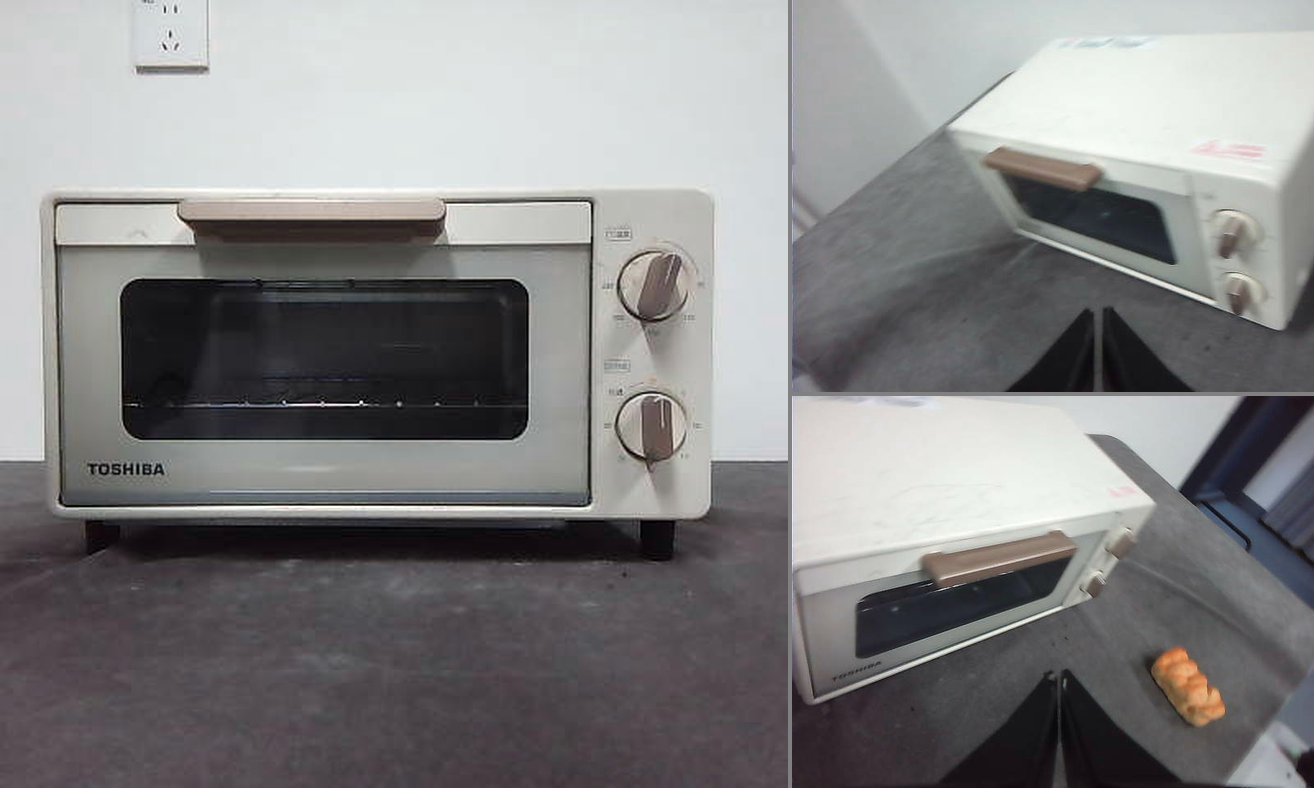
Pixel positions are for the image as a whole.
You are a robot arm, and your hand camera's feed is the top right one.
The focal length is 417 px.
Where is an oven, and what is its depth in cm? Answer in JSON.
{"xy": [1183, 158], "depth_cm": 30.6}
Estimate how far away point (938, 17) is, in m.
1.088
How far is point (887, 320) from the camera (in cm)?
57.8
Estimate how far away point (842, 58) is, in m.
1.337
